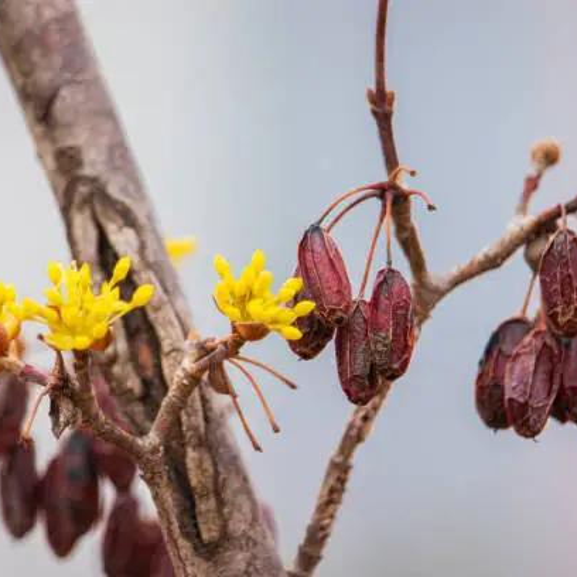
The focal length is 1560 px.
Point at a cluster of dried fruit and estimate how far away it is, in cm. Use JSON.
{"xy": [555, 342], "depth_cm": 19.1}
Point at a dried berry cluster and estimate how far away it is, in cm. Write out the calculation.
Position in the image: (351, 316)
Edges: (342, 197), (365, 403)
Apparent size = √((365 - 342)² + (403 - 197)²) = 207 px
Actual size ≈ 2.4 cm
Distance from the camera = focal length · actual size / apparent size = 1560 · 2.4 / 207 = 18.1 cm
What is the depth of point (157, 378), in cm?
20.7
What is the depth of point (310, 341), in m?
0.181
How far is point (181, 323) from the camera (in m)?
0.208
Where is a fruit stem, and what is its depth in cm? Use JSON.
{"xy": [258, 393], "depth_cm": 18.6}
